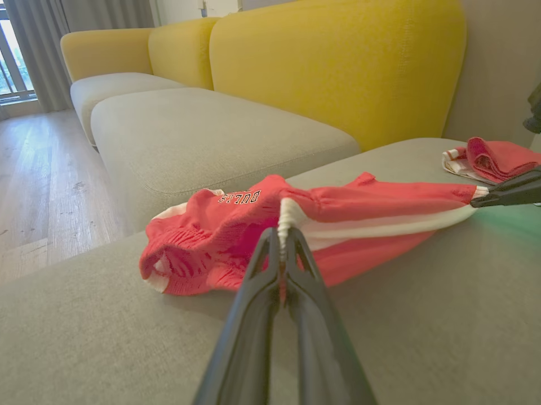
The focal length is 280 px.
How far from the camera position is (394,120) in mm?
717

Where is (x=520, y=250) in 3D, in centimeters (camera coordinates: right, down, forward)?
(24.6, 4.7, 25.3)

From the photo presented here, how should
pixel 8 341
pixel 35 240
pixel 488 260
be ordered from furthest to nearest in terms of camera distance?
pixel 35 240 → pixel 488 260 → pixel 8 341

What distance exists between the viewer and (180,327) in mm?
200

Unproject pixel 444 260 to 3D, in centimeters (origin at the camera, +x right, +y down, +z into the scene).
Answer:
(16.0, 5.4, 24.3)

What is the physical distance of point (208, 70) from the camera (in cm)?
152.7

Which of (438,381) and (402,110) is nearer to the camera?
(438,381)

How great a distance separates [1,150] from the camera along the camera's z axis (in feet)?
5.972

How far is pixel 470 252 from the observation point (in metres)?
0.251

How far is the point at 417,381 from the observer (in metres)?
0.158

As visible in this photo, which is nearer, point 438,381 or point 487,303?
point 438,381

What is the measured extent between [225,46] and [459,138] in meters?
1.056

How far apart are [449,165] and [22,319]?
1.756ft

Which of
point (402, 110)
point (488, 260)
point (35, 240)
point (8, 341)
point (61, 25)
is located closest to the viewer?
point (8, 341)

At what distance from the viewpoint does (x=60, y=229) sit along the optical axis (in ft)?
3.257

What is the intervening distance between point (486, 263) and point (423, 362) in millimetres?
131

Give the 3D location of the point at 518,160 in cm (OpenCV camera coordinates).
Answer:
(34.8, -6.0, 36.6)

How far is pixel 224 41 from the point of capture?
1292 mm

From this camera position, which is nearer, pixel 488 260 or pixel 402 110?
pixel 488 260

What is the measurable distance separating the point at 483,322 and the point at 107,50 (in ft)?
9.035

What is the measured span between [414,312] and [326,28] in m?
0.822

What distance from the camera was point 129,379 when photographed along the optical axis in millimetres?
169

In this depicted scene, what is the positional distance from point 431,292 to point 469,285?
0.036m
